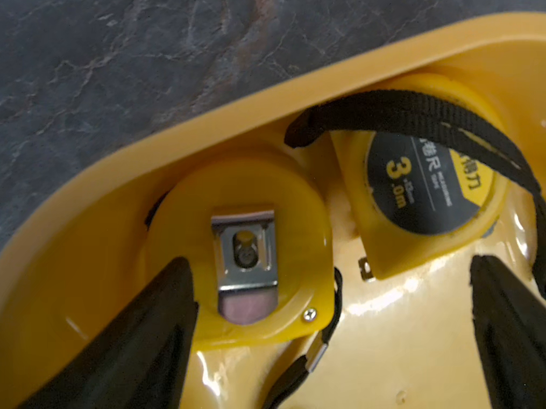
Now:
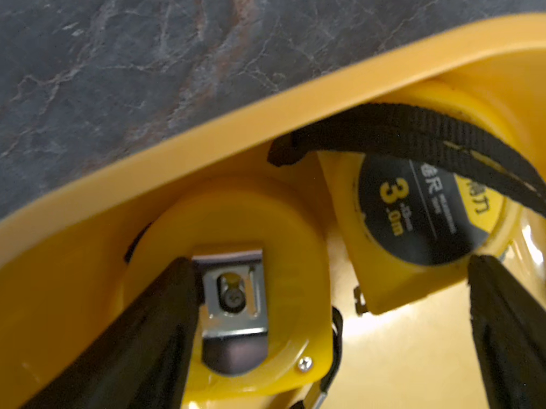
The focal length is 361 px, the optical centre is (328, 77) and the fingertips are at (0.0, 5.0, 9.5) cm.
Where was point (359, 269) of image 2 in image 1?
[365, 237]
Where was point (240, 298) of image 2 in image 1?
[253, 255]
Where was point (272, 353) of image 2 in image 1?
[281, 304]
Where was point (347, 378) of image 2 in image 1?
[347, 341]
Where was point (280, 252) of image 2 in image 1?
[289, 215]
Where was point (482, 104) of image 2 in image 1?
[476, 94]
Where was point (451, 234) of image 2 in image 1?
[447, 206]
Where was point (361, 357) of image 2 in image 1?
[361, 323]
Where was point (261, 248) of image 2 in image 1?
[273, 209]
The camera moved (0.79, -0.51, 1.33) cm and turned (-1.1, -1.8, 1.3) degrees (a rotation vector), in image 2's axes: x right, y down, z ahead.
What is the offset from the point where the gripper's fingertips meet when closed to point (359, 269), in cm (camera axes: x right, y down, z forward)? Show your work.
Match in image 1: (365, 237)
Lens distortion: small
Without the rotation = (365, 237) rotated by (1.1, 1.8, -1.3) degrees = (380, 228)
Shift in y = 228 - 269 = -41 px
Pixels from centre = 228 - 77 = 151 px
Depth = (focal length * move down - pixels from centre * move ahead) / shift = (361 * (-0.51) - 151 * 1.33) / (-41) = (-184.11 - 200.83) / (-41) = -384.94 / (-41) = 9.4 cm
Right of the camera ~ 0.8 cm
Down from the camera ~ 4.7 cm
From the fingertips = (right, down, depth) - fingertips = (0.8, 4.7, 9.4) - (0.0, 5.0, 9.5) = (0.8, -0.3, -0.1) cm
Is that point where the fingertips would close? yes
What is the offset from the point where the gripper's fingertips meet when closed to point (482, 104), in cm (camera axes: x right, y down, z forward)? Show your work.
Match in image 1: (476, 94)
Lens distortion: small
Without the rotation = (476, 94) rotated by (1.1, 1.8, -1.3) degrees = (490, 84)
Shift in y = 84 - 104 = -20 px
Pixels from centre = 84 - 77 = 7 px
Depth = (focal length * move down - pixels from centre * move ahead) / shift = (361 * (-0.51) - 7 * 1.33) / (-20) = (-184.11 - 9.31) / (-20) = -193.42 / (-20) = 9.7 cm
Right of the camera = (x - centre x) * depth / focal length = (482 - 328) * 9.7 / 361 = 4.1 cm
Down from the camera = (y - centre y) * depth / focal length = (104 - 77) * 9.7 / 361 = 0.7 cm
From the fingertips = (right, down, depth) - fingertips = (4.1, 0.7, 9.7) - (0.0, 5.0, 9.5) = (4.1, -4.3, 0.2) cm
Is that point where the fingertips would close? no
